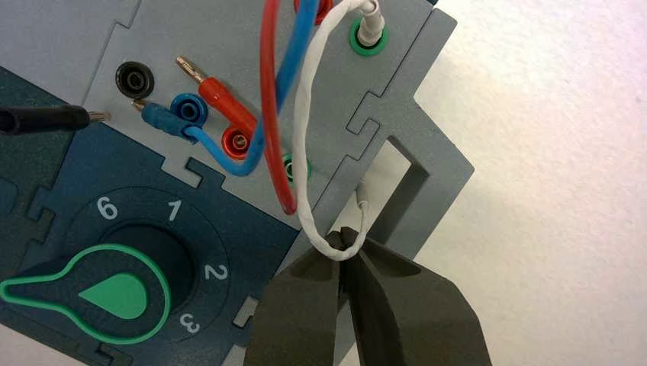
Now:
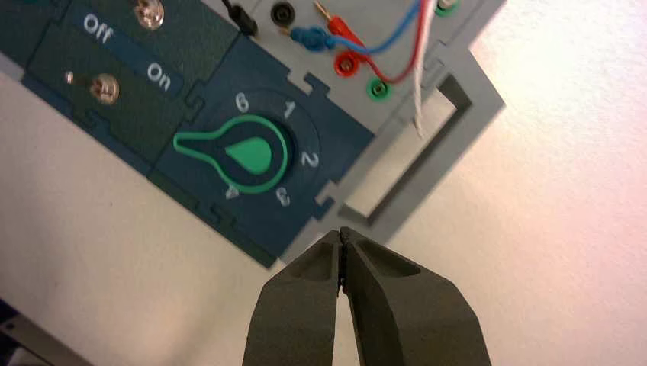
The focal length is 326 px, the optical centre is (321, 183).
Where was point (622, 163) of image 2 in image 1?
[582, 118]
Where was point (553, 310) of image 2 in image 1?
[521, 313]
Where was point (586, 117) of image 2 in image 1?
[527, 63]
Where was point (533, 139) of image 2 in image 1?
[464, 104]
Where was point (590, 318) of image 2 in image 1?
[567, 315]
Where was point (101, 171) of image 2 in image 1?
out of view
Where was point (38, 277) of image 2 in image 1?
out of view
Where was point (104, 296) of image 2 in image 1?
out of view
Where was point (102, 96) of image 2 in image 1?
out of view
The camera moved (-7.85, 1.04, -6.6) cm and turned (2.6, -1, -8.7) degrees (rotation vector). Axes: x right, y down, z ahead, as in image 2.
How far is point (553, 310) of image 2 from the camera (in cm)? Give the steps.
Match in image 1: (521, 313)
Lens distortion: small
With the camera's turn undone = (521, 313) rotated by (-2.6, 1, 8.7) degrees = (509, 362)
Disparity in y = 362 - 310 = 52 px
Pixels from centre = 362 - 183 = 179 px
Depth = (focal length · move down - pixels from centre · move ahead) / disparity = (326 · 1.04 - 179 · (-6.6)) / 52 = (339.04 - (-1181.4)) / 52 = 1520.44 / 52 = 29.2 cm
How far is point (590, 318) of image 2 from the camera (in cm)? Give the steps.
Match in image 1: (567, 315)
Lens distortion: small
With the camera's turn undone = (567, 315) rotated by (-2.6, 1, 8.7) degrees = (557, 372)
Disparity in y = 372 - 318 = 54 px
Pixels from centre = 372 - 183 = 189 px
Depth = (focal length · move down - pixels from centre · move ahead) / disparity = (326 · 1.04 - 189 · (-6.6)) / 54 = (339.04 - (-1247.4)) / 54 = 1586.44 / 54 = 29.4 cm
